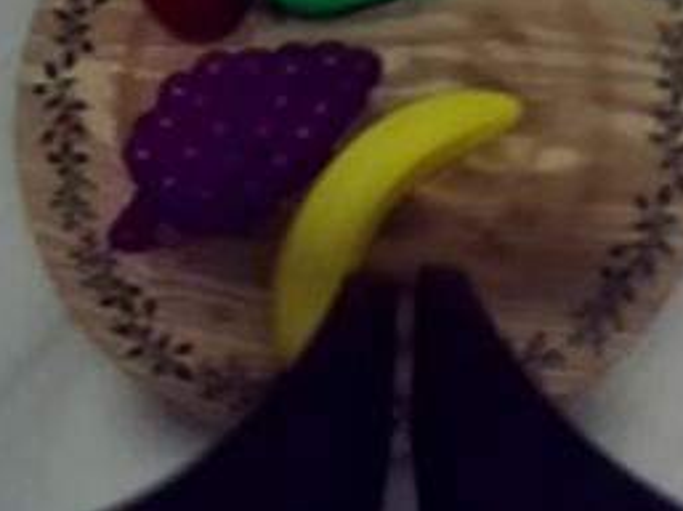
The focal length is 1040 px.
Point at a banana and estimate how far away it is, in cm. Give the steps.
Location: (447, 121)
Opposite edges: (274, 300), (471, 90)
Size in pixels = sqrt((471 - 274)^2 + (300 - 90)^2) = 288 px
Real size ≈ 11.4 cm
Depth = focal length * real size / size in pixels = 1040 * 11.4 / 288 = 41.2 cm
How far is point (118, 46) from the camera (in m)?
0.447
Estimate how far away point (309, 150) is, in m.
0.406
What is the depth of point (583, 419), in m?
0.410
